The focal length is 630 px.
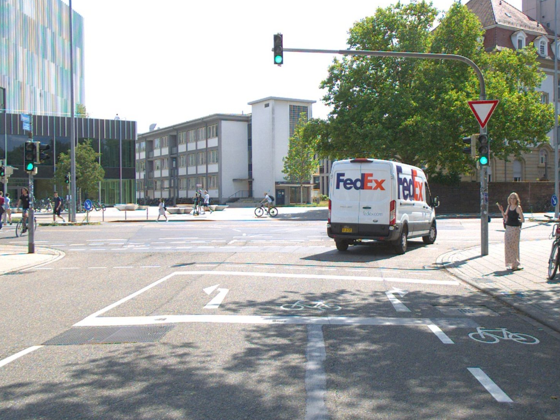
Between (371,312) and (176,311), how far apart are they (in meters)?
2.69

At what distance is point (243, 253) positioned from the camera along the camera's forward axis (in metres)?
17.6

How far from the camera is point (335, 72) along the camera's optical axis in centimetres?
5219

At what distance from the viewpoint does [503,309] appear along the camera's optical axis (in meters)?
8.91

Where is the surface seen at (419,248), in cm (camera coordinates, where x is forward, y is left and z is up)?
(1903, -428, -112)

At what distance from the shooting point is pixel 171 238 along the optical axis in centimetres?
2429

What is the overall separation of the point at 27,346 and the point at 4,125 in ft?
229

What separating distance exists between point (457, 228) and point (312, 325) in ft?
69.1

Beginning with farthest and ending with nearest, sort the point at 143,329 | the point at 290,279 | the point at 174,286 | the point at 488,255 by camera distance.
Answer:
1. the point at 488,255
2. the point at 290,279
3. the point at 174,286
4. the point at 143,329

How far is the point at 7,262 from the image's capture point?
1687 centimetres

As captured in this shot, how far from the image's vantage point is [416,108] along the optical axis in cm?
4553

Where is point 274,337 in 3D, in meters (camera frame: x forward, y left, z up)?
(7.12, 0.06, -1.37)

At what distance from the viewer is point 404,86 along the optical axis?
1888 inches

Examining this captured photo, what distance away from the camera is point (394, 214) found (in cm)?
1659

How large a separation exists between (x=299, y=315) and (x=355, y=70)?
4421 cm

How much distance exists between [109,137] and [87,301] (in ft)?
226

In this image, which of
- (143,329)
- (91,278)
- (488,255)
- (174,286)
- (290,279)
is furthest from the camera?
(488,255)

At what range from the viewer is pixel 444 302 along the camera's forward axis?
9499 mm

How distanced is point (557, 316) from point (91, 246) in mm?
17088

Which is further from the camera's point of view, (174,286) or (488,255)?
(488,255)

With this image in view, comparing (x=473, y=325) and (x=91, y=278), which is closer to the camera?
(x=473, y=325)

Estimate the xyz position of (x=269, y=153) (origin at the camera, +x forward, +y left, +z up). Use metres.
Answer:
(78.57, 1.33, 6.75)

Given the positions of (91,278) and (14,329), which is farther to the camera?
(91,278)
